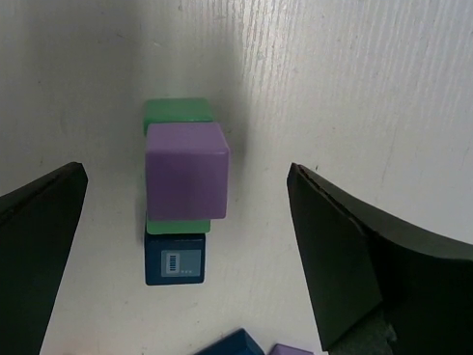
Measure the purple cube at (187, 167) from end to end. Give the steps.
Actual span ≈ 3.8 cm
Edges: (187, 122), (187, 219)
Span in pixels = 219 − 122 = 97 px
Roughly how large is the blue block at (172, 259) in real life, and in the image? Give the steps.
Actual span ≈ 2.9 cm
Edges: (145, 259), (205, 259)
Span in pixels = 205 − 145 = 60 px
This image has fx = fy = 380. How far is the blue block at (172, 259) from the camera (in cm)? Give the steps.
Distance = focal length × actual span ÷ span in pixels = 380 × 2.9 ÷ 60 = 18.4 cm
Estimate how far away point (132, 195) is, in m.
0.203
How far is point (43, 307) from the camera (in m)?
0.112
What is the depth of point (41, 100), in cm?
18.2
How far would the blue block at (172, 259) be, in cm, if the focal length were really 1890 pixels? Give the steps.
Distance = focal length × actual span ÷ span in pixels = 1890 × 2.9 ÷ 60 = 91.3 cm
